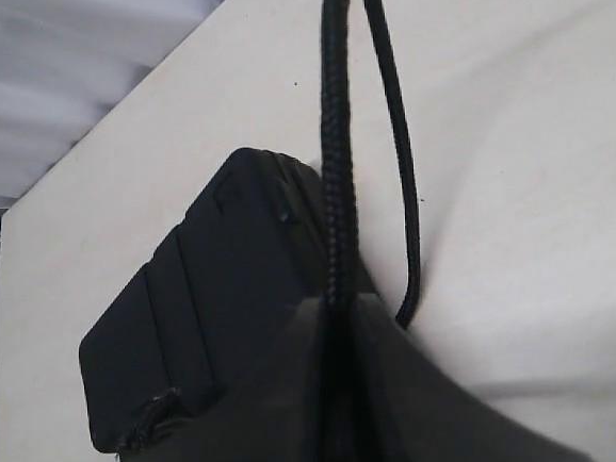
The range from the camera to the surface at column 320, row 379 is 8.2 cm.
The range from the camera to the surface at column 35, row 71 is 47.2 cm.
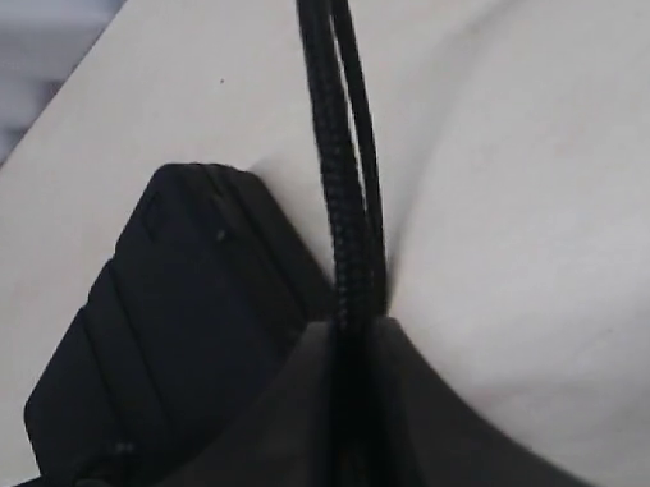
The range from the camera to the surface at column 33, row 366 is 52.0 cm.
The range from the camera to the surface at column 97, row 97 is 46.2 cm.
